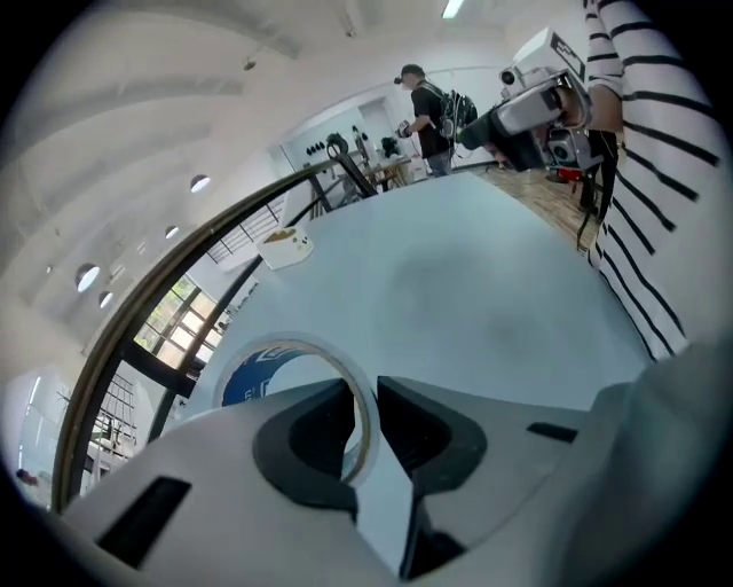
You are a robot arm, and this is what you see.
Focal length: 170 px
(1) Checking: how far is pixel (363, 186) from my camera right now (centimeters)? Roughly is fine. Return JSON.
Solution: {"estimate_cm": 120}
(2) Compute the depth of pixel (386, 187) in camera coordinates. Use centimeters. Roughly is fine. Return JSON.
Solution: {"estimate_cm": 160}
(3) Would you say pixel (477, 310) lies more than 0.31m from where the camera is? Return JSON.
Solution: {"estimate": false}
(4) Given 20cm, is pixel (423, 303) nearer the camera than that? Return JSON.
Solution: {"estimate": false}
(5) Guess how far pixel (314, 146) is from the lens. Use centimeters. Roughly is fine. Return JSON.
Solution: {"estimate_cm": 431}
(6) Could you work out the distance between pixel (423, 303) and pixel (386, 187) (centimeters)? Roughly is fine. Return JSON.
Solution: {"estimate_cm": 175}
